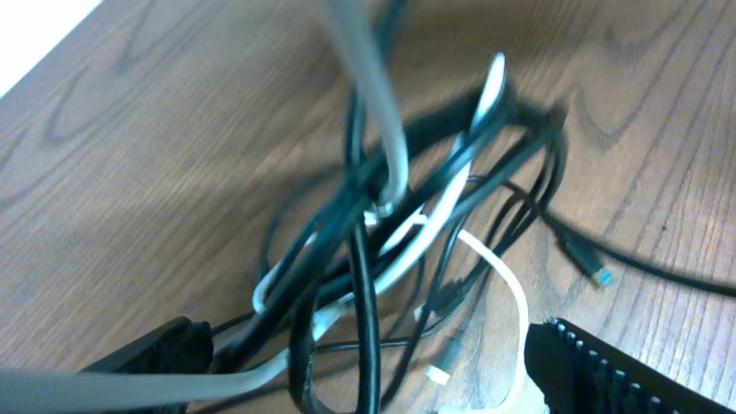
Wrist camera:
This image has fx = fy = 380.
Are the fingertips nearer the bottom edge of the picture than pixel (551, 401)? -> No
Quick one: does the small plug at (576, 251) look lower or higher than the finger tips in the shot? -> Higher
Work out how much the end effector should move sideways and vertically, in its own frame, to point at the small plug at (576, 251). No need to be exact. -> 0.15 m right; 0.07 m down
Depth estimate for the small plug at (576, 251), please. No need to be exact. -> Roughly 0.27 m
